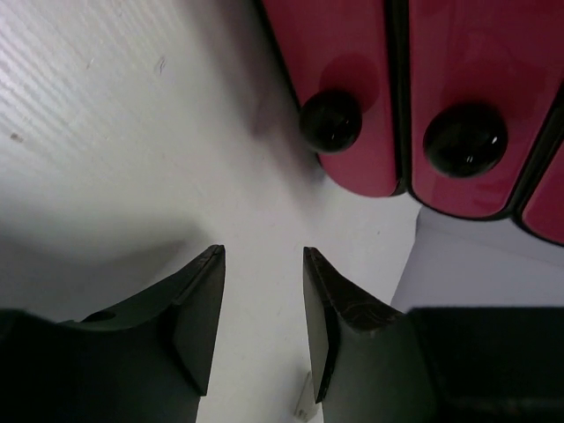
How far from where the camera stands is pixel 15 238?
0.320ft

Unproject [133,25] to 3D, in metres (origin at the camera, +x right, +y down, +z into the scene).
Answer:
(-0.045, -0.060, 0.109)

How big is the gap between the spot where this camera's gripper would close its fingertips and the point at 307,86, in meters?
0.09

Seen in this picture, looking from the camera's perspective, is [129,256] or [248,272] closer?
[129,256]

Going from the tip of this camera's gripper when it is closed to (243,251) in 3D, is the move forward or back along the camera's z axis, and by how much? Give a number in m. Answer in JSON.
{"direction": "forward", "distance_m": 0.052}

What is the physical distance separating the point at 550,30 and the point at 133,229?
0.15m

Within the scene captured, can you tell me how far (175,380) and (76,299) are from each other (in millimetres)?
62

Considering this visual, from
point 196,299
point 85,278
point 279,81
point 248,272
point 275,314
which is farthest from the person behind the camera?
point 275,314

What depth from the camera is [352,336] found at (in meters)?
0.05

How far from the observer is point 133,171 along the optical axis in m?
0.12

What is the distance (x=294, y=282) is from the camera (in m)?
0.28

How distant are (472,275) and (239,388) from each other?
0.76m

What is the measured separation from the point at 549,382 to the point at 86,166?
0.12m

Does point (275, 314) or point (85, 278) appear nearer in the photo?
point (85, 278)

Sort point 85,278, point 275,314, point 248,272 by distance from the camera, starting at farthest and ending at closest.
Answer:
point 275,314, point 248,272, point 85,278

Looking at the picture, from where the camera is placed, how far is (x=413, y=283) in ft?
2.79

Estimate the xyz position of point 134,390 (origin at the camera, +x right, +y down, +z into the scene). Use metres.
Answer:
(-0.025, 0.032, 0.061)

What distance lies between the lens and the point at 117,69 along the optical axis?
0.357 feet

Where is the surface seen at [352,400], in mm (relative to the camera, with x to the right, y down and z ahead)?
(14, 35, 64)

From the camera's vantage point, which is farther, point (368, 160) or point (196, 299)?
point (368, 160)

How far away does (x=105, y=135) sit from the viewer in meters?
0.11

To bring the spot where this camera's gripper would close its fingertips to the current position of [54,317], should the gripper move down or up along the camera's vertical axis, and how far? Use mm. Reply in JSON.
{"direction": "down", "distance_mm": 18}

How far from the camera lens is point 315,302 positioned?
0.10 m

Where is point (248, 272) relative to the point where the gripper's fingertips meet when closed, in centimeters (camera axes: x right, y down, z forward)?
(-1.1, 1.9, 6.3)

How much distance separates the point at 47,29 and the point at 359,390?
0.11 metres

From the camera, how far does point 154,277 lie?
0.15 metres

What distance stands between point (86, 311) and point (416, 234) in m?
0.83
